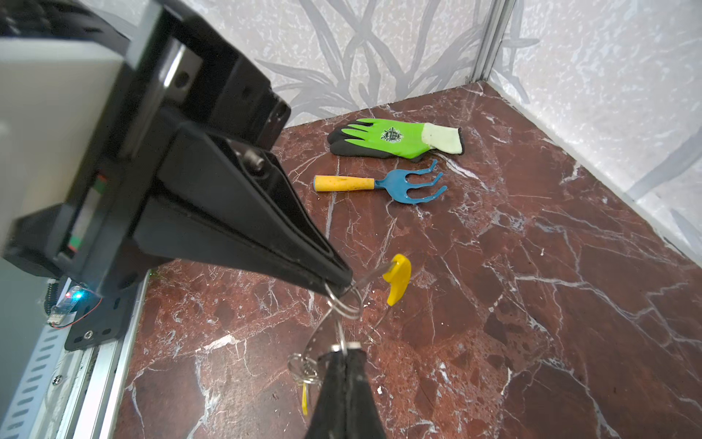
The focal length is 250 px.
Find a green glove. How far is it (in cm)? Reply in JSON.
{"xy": [371, 138], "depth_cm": 46.8}
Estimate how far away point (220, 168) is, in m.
0.084
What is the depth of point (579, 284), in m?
0.304
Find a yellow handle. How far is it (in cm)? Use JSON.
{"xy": [327, 183], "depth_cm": 41.4}
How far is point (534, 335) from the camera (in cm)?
27.9
